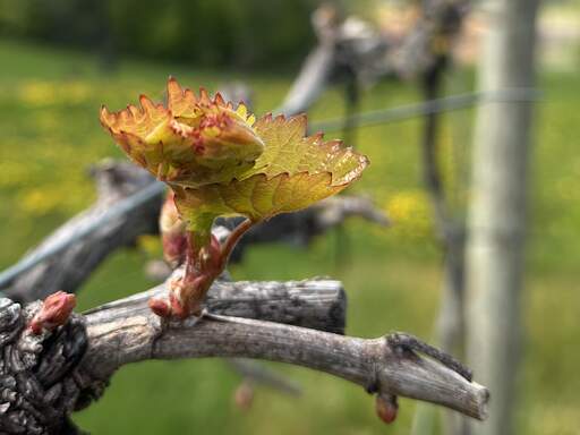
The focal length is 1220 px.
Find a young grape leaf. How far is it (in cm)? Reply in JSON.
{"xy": [275, 177], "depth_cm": 23.3}
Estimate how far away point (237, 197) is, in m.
0.235
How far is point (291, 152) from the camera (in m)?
0.239
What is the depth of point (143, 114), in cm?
22.6
